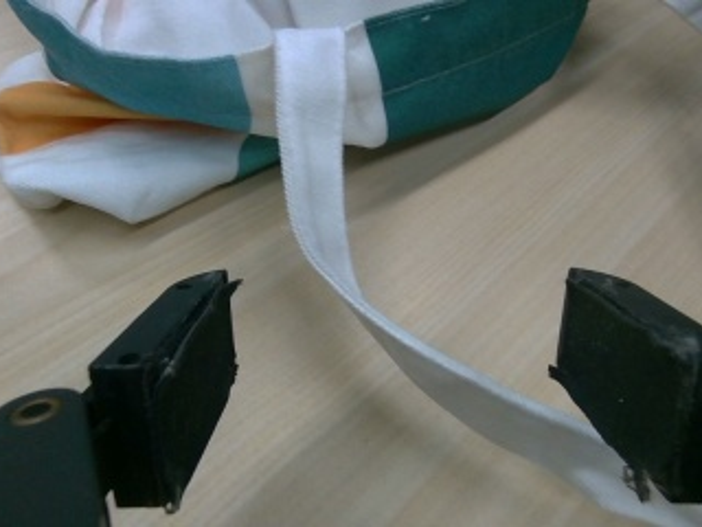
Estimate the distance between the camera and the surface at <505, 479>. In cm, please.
13.7 cm

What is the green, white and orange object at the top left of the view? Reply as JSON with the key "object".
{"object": "fabric bag"}

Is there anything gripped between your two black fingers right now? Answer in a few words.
No, nothing is gripped

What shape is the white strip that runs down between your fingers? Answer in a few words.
Long, flat and curved

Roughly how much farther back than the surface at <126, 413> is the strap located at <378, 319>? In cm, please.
6.2 cm

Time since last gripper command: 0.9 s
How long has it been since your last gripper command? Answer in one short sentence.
It has been 0.9 s since the last gripper command.

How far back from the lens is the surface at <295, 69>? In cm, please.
14.7 cm

